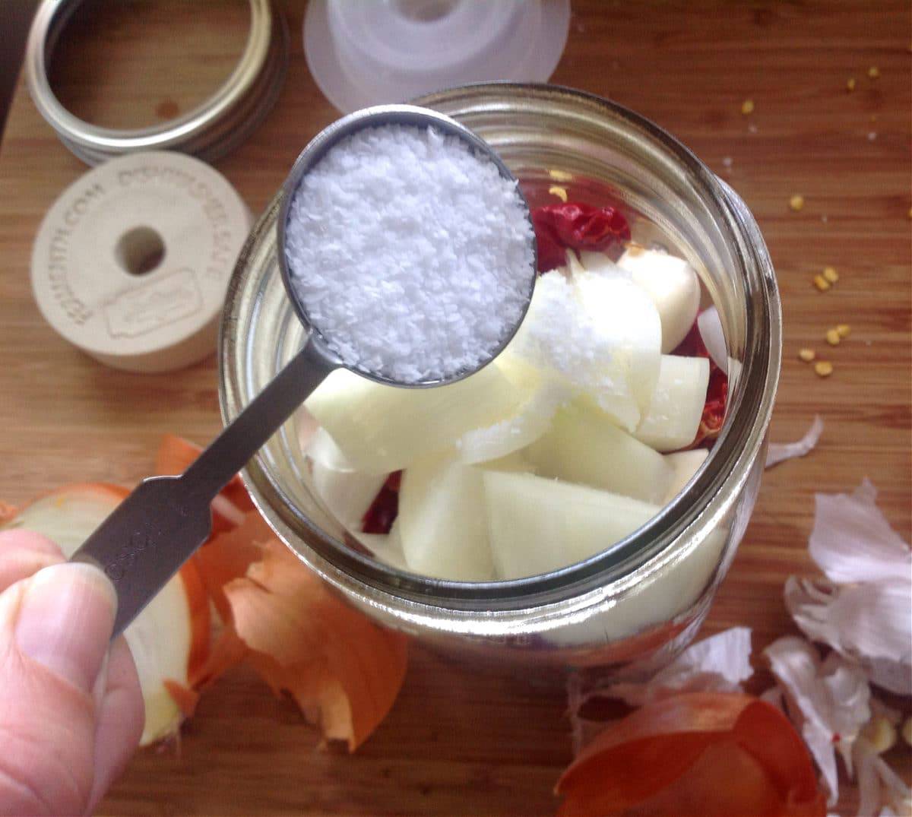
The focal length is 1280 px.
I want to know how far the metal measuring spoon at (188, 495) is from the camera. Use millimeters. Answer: 192
